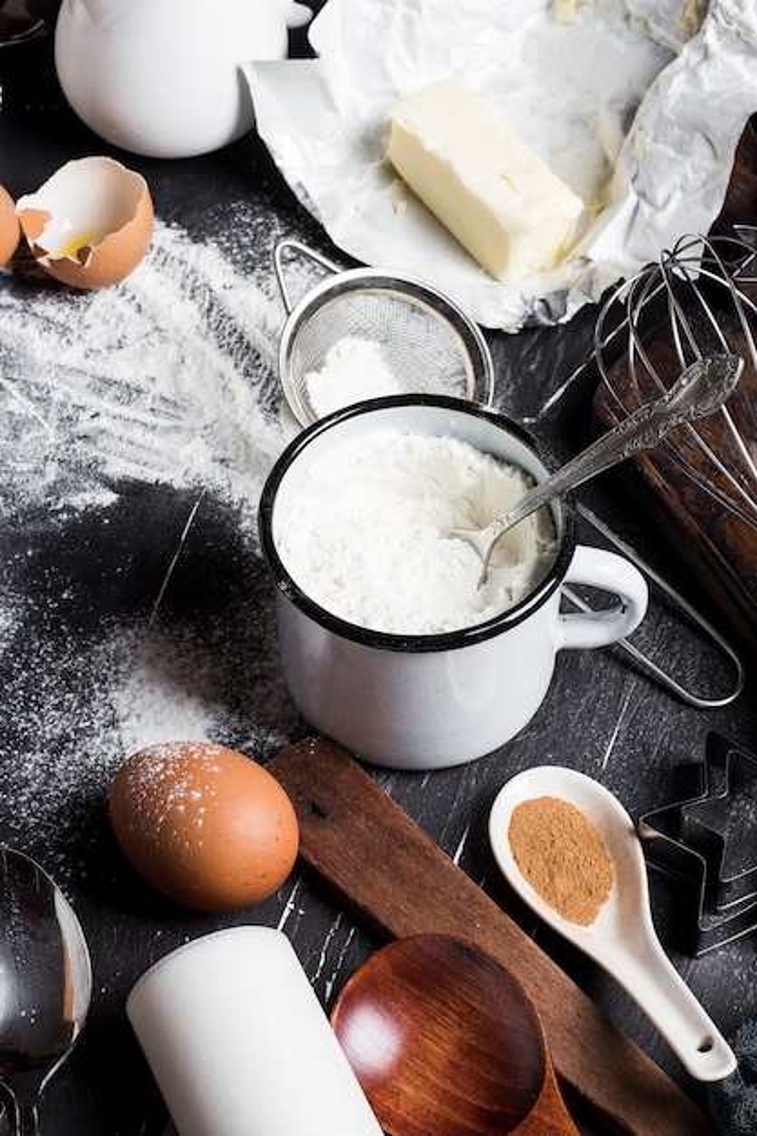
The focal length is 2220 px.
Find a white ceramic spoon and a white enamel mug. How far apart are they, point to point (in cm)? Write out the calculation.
White ceramic spoon: at (616, 919), depth ≈ 65.8 cm
White enamel mug: at (452, 665), depth ≈ 63.9 cm
Offset in the image plane ≈ 9.0 cm
Depth offset = 65.8 − 63.9 = 1.9 cm
Total distance = √(offset in the image plane² + depth offset²) = √(9.0² + 1.9²) = 9.2 cm
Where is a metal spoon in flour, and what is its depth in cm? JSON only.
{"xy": [618, 445], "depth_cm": 63.2}
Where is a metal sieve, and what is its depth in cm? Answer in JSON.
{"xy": [382, 323], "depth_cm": 78.6}
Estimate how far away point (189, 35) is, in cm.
79.2
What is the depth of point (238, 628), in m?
0.715
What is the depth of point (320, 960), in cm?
65.7
